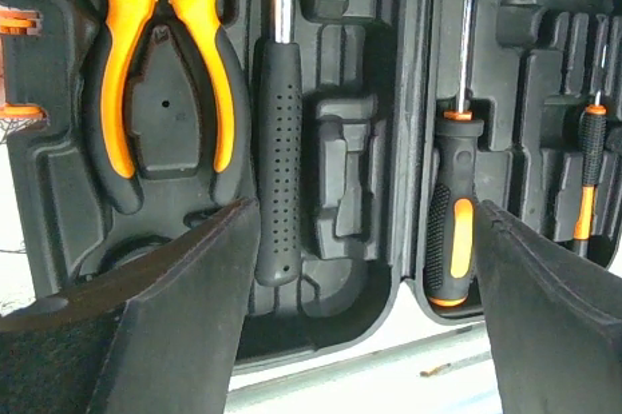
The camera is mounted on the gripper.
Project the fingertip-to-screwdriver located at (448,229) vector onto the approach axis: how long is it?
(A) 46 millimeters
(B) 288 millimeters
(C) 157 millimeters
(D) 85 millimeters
(A) 46 millimeters
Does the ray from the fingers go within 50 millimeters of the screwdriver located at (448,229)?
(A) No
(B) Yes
(A) No
